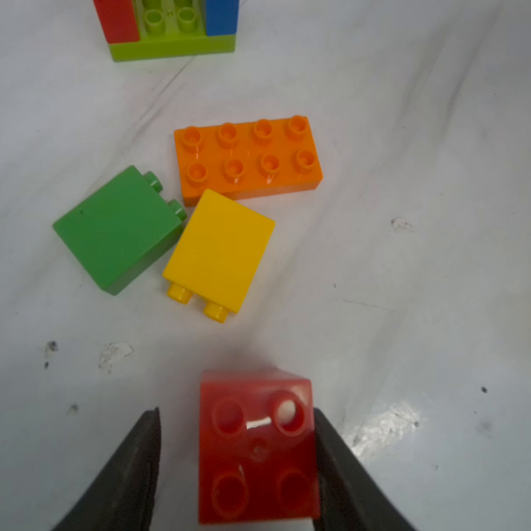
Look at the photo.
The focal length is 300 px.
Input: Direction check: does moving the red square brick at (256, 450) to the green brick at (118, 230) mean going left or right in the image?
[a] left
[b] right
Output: a
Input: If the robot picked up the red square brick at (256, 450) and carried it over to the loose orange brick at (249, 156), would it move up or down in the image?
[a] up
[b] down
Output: a
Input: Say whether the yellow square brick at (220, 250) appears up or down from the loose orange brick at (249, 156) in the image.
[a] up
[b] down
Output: b
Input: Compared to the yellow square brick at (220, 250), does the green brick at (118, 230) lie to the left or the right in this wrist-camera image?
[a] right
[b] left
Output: b
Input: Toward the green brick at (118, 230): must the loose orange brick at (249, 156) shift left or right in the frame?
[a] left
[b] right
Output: a
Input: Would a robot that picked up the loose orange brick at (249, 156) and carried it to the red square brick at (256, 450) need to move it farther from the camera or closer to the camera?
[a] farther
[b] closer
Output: b
